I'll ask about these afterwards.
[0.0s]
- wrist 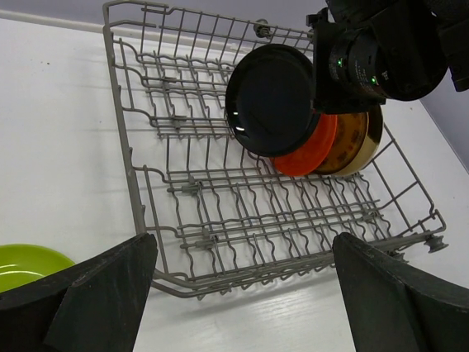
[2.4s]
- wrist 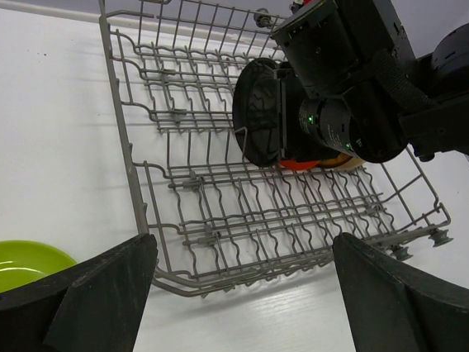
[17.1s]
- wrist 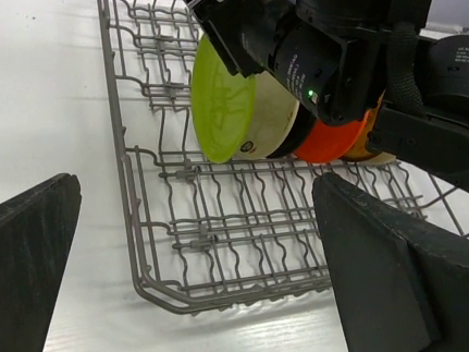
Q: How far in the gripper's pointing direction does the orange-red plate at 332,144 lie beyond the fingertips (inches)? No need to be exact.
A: 9 inches along the approach axis.
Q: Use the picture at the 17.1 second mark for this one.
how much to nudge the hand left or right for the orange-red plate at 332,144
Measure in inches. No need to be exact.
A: 6 inches right, roughly.
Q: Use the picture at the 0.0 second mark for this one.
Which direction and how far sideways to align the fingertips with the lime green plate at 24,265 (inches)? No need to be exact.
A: 9 inches left, roughly.
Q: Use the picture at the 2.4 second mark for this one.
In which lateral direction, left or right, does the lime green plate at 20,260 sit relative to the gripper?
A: Left, no doubt.
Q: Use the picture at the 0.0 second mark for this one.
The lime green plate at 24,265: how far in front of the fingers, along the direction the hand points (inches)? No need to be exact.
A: 3 inches more.
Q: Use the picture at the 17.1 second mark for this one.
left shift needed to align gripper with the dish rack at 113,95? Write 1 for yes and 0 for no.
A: 1
